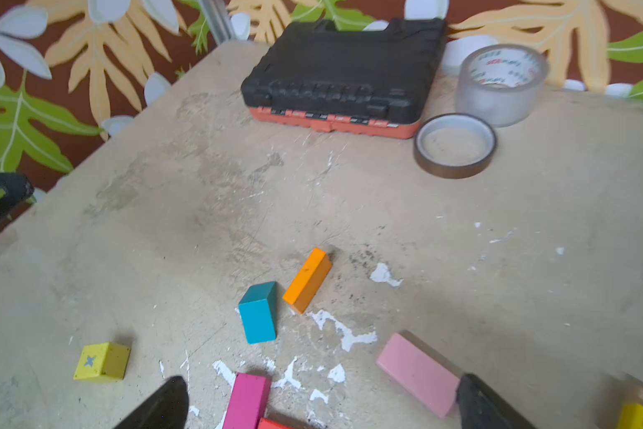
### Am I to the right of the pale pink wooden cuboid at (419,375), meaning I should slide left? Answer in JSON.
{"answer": false}

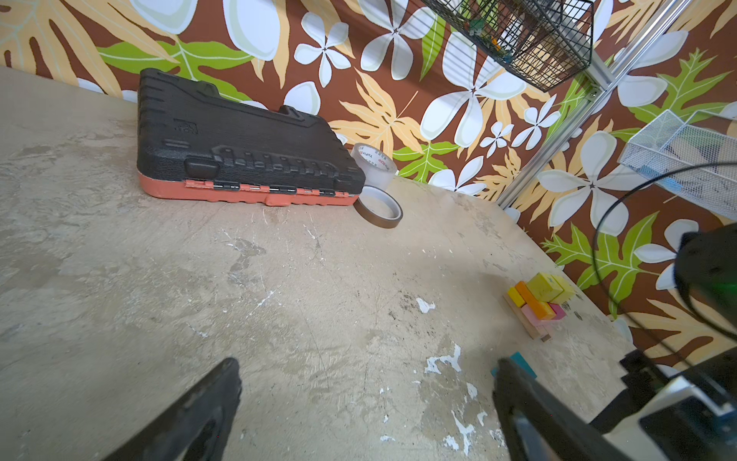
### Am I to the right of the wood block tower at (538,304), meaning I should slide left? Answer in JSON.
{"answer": false}

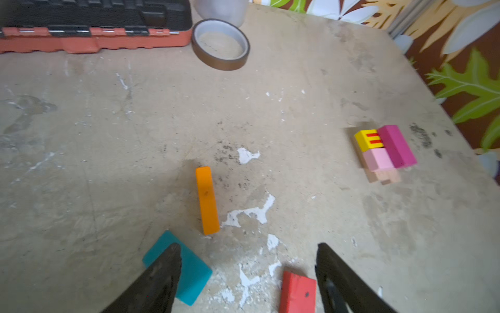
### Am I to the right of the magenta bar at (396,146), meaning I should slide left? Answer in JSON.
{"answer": false}

